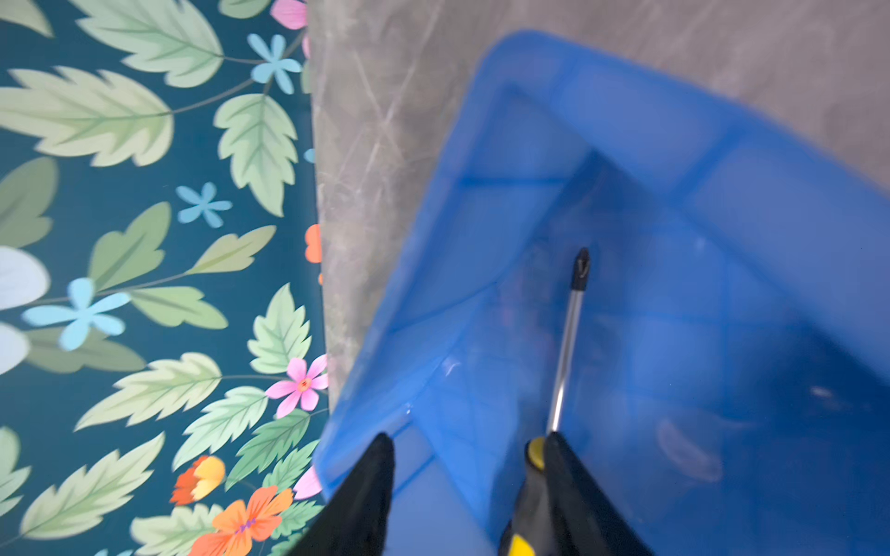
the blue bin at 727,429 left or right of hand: Right
